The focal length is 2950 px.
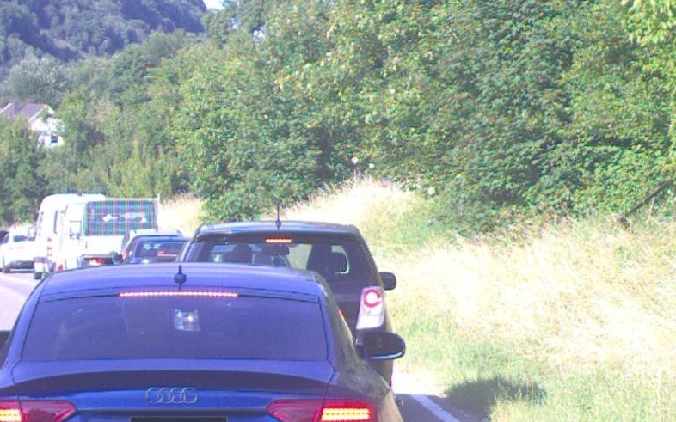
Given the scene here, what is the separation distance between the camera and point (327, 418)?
35.5 feet

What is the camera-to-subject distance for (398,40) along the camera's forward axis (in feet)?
211

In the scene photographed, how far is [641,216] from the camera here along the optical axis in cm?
4568

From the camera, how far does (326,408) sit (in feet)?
35.5

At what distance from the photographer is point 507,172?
5607cm

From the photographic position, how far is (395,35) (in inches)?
2529

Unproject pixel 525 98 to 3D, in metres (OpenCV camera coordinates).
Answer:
(3.44, -2.06, 53.96)

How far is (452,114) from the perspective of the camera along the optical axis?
6234 centimetres

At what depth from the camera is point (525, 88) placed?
54.2m

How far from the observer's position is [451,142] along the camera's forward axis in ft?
210

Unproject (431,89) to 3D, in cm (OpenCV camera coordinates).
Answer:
(192, -247, 6063)

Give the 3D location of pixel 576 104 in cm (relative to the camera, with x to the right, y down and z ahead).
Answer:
(428, -190, 5270)
